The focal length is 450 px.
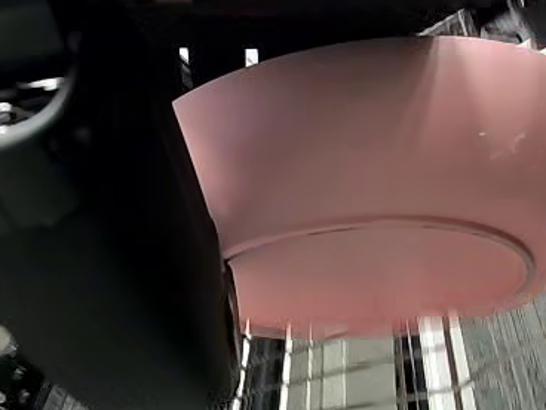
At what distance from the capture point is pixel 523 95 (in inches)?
3.83

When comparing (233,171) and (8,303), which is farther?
(233,171)

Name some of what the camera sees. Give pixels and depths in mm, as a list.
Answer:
- pink bowl (410, 181): 97 mm

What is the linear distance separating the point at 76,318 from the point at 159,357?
1.5cm

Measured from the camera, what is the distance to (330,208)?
9.7 cm

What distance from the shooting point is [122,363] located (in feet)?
0.224

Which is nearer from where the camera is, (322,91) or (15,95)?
(15,95)

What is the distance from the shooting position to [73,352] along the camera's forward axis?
66 millimetres

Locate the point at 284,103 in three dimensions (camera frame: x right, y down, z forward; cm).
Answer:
(0.2, -2.2, 9.6)

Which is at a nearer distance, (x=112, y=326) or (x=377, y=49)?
(x=112, y=326)

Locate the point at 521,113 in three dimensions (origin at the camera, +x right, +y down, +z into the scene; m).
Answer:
(0.054, -0.020, 0.098)

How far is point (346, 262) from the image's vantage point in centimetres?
13.4

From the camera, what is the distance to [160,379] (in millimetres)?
73

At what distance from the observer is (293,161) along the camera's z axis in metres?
0.097

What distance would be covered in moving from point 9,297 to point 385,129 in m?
0.075

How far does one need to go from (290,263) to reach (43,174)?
0.087 m

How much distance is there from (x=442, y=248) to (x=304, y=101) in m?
0.061

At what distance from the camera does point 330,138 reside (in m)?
0.096
